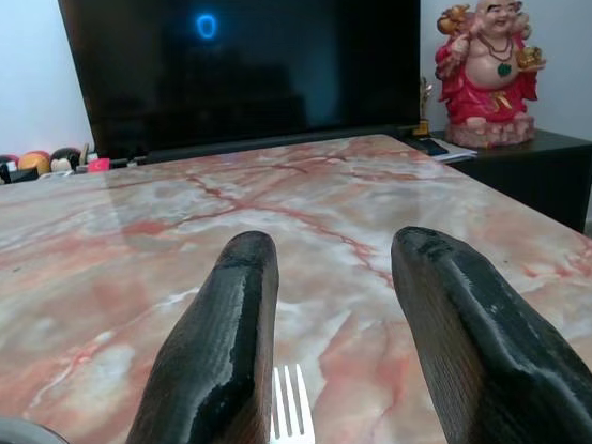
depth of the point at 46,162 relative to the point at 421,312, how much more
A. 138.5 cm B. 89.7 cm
A
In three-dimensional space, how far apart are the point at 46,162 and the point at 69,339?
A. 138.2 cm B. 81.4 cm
A
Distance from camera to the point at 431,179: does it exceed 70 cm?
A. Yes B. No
B
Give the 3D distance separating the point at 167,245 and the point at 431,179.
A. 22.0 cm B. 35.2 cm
B
